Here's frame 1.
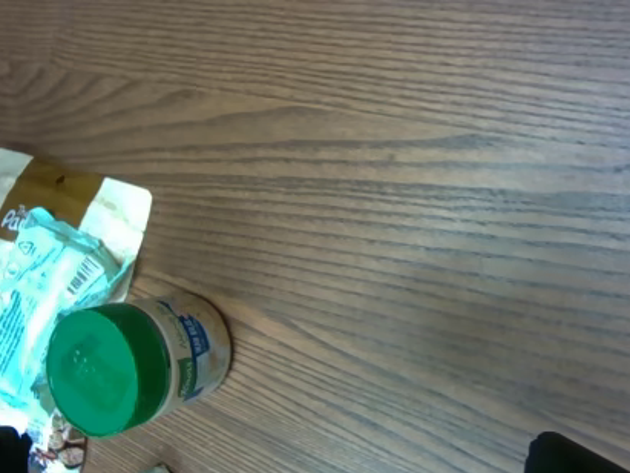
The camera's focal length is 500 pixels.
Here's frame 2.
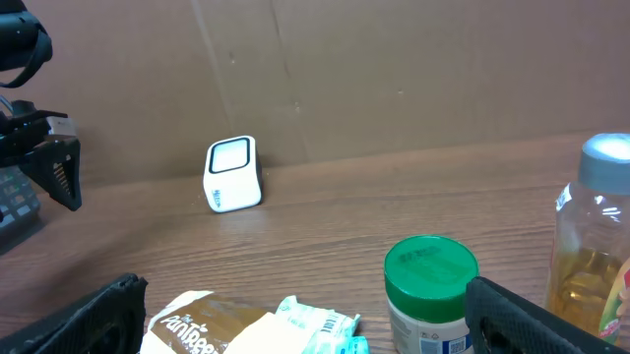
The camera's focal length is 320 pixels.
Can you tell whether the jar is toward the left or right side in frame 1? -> left
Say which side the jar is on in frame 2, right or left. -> right
